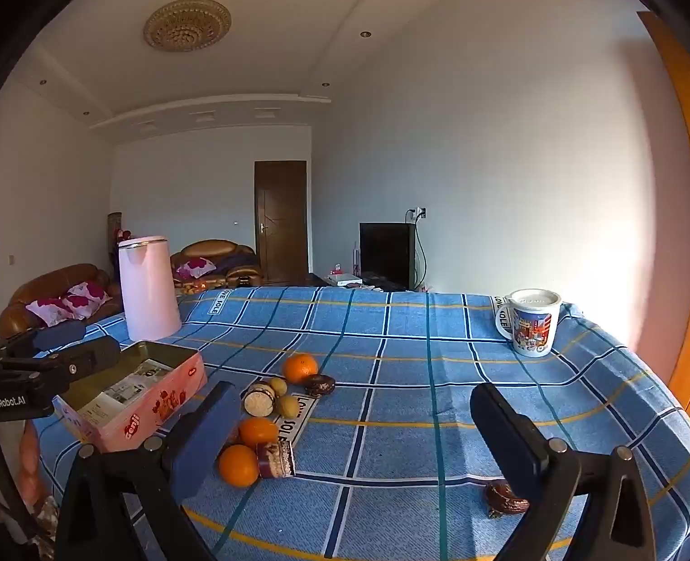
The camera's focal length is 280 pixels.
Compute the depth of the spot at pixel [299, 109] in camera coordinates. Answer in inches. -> 141.1
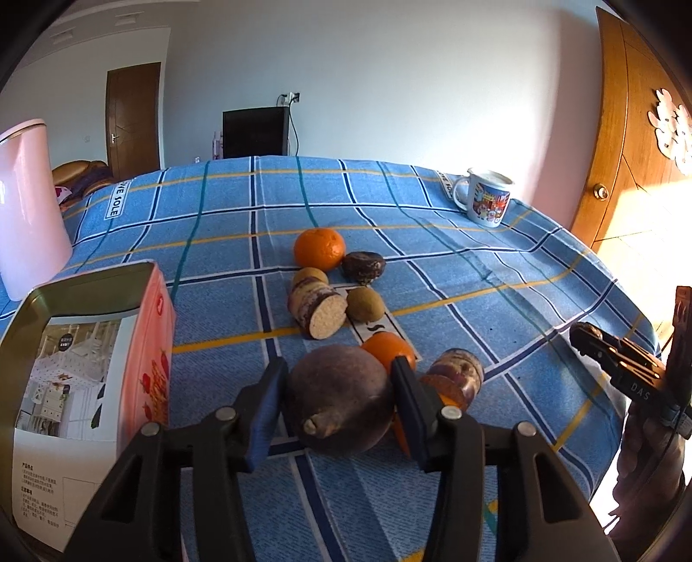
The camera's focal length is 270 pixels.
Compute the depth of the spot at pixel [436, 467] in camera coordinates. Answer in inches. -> 2.5
